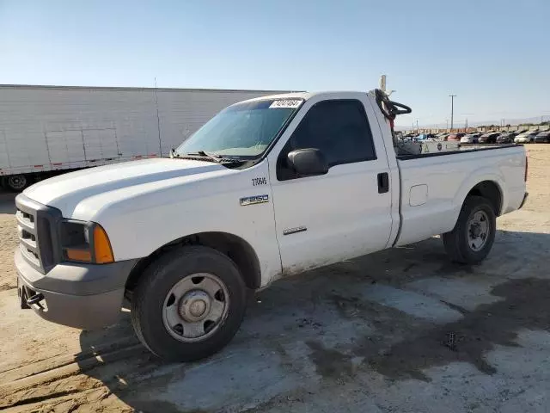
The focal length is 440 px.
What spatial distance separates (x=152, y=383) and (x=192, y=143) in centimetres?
238

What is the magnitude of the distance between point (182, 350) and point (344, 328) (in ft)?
4.70

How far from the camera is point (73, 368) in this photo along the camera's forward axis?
337cm

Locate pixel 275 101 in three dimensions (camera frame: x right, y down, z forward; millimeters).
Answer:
(4, -1026, 4289)

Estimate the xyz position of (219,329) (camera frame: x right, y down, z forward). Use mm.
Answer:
(-432, 954, 3430)

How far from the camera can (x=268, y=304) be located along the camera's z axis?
4559 mm

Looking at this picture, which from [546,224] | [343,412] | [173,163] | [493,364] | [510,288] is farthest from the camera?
[546,224]

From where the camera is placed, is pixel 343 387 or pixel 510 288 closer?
pixel 343 387

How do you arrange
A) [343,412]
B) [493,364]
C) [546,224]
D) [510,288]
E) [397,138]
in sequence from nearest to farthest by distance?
[343,412], [493,364], [510,288], [397,138], [546,224]

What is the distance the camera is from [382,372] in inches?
124

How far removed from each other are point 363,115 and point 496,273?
2634 millimetres

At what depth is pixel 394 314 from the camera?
414cm

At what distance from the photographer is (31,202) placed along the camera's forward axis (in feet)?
10.6

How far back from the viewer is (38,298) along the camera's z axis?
304 cm

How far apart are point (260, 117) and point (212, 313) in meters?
1.87

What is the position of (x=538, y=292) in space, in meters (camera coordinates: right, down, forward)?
(2.76, 0.90, 4.61)

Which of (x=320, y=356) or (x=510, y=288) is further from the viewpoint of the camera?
(x=510, y=288)

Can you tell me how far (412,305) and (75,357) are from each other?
3.10 meters

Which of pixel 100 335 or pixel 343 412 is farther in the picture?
pixel 100 335

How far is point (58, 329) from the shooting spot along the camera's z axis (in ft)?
13.4

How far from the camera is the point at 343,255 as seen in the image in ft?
13.6

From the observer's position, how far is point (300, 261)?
12.6 ft

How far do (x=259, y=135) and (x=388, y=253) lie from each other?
10.5 feet
